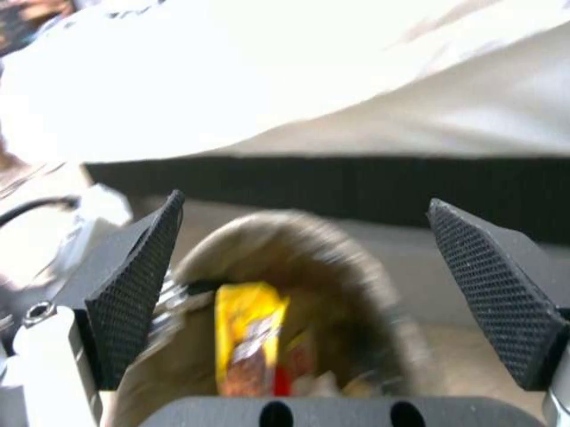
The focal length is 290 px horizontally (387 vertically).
Prompt: From the camera, how far is the surface at (x=341, y=24) (cm)? A rough figure will do.
Response: 31 cm

Prompt: Give me the range from the camera to the surface at (x=376, y=152). Use cm. A rough figure will do.
Response: 42 cm

Prompt: what depth is the surface at (x=304, y=40) at
Use cm. A rough figure will do.
Response: 32 cm

Prompt: Between the surface at (x=298, y=25) and the surface at (x=376, y=152), how far is it (cm)? A rough figure will do.
Response: 18 cm

